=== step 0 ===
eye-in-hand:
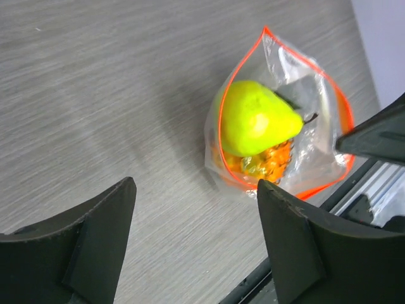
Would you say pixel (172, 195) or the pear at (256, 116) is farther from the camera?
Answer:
pixel (172, 195)
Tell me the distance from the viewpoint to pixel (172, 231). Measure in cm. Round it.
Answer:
roughly 34 cm
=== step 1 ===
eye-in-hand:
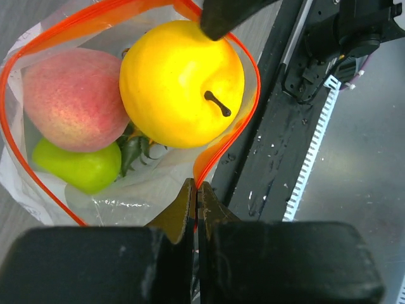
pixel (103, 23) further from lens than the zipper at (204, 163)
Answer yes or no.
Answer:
yes
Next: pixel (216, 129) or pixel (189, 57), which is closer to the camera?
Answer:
pixel (189, 57)
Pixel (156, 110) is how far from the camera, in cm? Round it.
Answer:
roughly 14 cm
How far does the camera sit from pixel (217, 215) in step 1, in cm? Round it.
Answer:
roughly 9 cm
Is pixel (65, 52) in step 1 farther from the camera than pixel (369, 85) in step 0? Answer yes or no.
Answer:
no
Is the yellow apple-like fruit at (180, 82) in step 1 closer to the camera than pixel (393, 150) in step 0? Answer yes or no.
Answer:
yes
